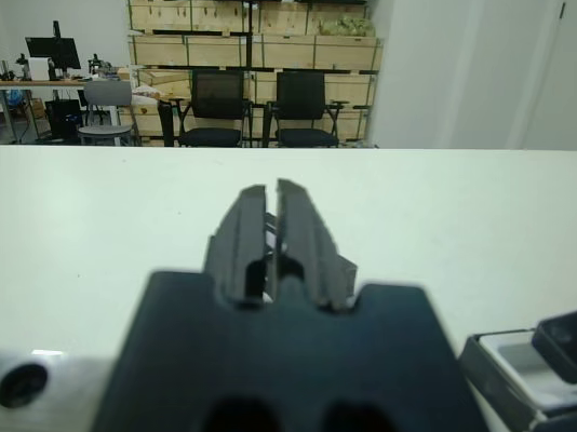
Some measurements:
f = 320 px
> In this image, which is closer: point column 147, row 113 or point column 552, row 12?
Point column 552, row 12.
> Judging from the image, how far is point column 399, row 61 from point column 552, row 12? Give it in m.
~1.09 meters.
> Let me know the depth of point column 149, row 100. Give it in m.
~2.99 meters.
